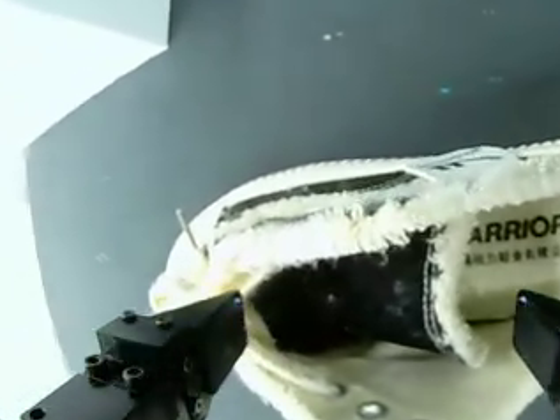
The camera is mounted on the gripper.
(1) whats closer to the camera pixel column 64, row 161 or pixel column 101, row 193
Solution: pixel column 101, row 193
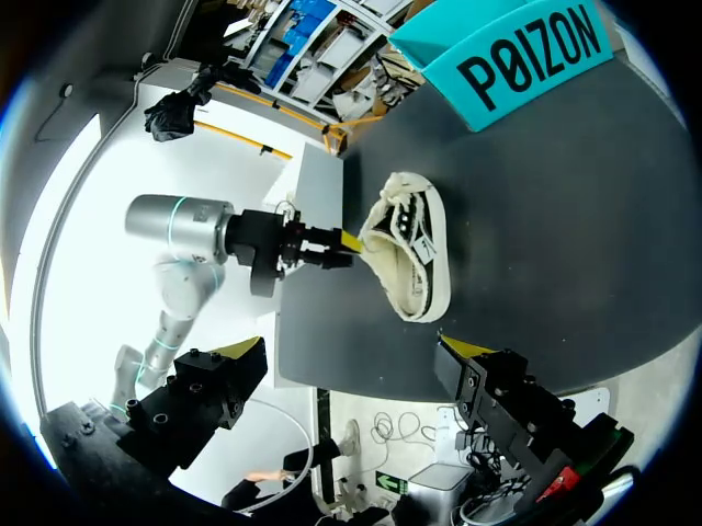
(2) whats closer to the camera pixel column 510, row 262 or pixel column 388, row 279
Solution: pixel column 510, row 262
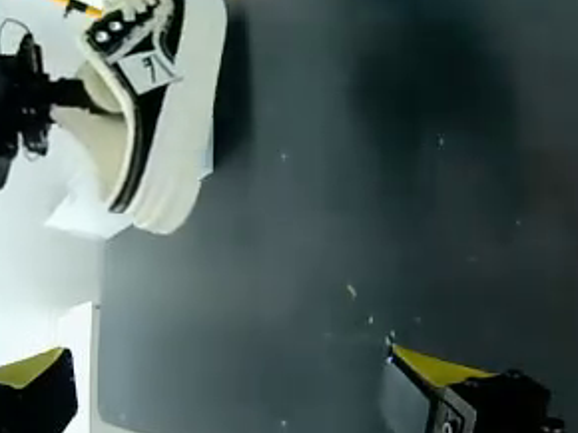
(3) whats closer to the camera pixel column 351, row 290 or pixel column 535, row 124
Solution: pixel column 535, row 124
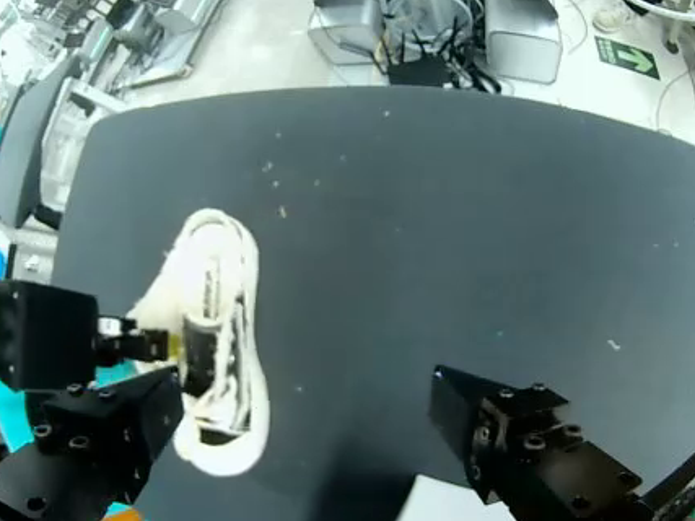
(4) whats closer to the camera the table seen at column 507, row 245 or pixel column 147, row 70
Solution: the table seen at column 507, row 245
